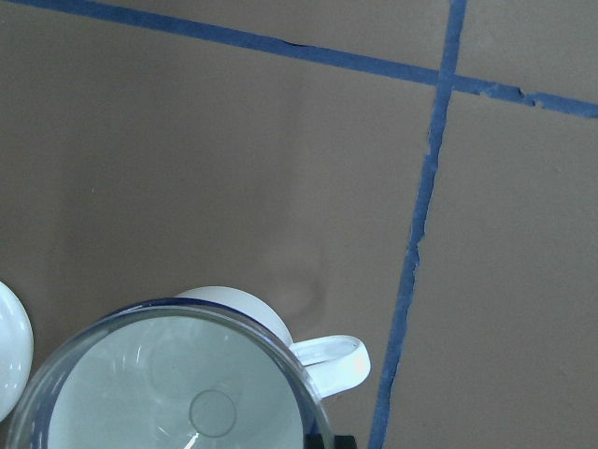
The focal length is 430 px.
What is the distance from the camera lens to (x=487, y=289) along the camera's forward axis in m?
0.27

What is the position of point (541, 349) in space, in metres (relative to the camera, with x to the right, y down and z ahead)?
(0.150, 0.076, 0.267)

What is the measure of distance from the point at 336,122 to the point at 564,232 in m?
0.16

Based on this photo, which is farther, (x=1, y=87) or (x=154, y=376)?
(x=1, y=87)

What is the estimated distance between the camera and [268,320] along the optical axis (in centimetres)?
25.2

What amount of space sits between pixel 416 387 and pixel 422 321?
0.134 ft

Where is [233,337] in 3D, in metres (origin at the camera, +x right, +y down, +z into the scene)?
(-0.029, 0.048, 0.189)

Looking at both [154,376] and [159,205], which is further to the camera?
[159,205]

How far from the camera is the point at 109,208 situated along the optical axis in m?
0.26

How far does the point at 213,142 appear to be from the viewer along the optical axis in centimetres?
26.2

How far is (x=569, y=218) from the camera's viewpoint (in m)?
0.27

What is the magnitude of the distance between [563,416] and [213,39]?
0.32m

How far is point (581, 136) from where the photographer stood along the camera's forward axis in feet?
0.88

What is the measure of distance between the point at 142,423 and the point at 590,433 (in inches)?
10.46

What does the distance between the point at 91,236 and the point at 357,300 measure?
0.542 feet

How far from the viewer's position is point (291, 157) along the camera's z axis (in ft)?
0.86

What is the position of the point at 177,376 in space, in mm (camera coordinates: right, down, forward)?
(-55, 67, 194)

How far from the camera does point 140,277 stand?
10.28 inches

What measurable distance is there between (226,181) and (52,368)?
0.13m

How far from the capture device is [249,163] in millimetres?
262
